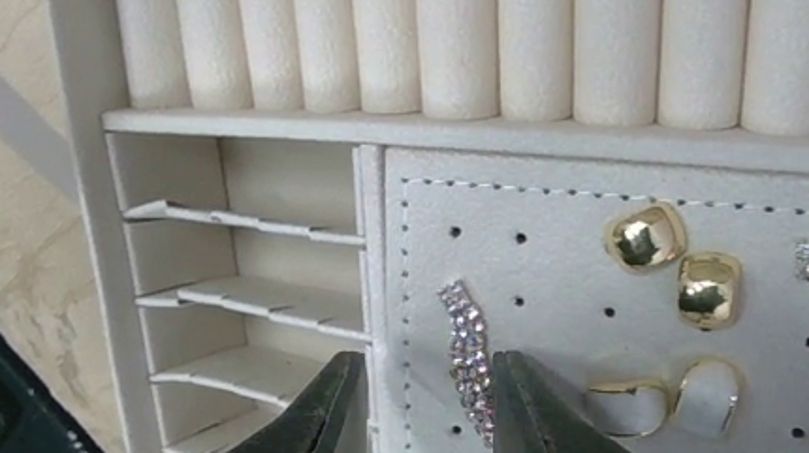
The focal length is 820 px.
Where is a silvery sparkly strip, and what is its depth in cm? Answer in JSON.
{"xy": [469, 326], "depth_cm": 15.2}
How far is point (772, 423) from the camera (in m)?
0.135
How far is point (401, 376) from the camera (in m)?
0.161
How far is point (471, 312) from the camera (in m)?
0.151
